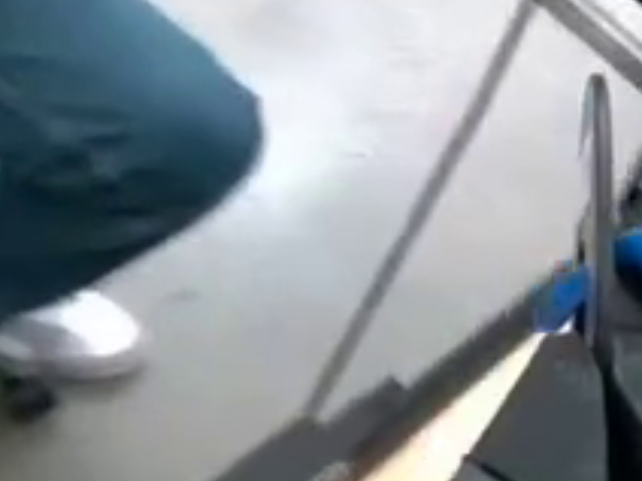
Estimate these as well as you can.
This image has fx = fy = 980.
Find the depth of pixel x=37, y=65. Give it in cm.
approximately 72.6 cm
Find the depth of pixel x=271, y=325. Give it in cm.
approximately 134.6 cm
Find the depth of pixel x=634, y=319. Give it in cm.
approximately 11.7 cm
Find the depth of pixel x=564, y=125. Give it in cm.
approximately 166.8 cm
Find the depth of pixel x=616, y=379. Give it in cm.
approximately 8.8 cm
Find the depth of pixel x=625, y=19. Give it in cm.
approximately 188.1 cm
